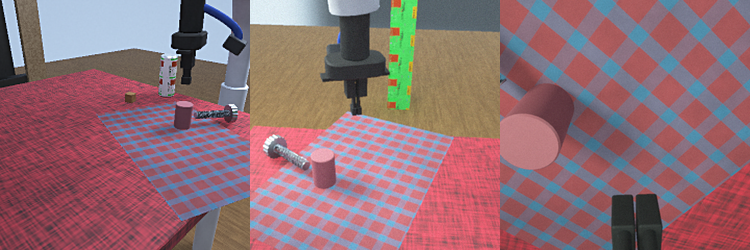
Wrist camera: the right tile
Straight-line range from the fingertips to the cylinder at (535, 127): 0.089 metres.
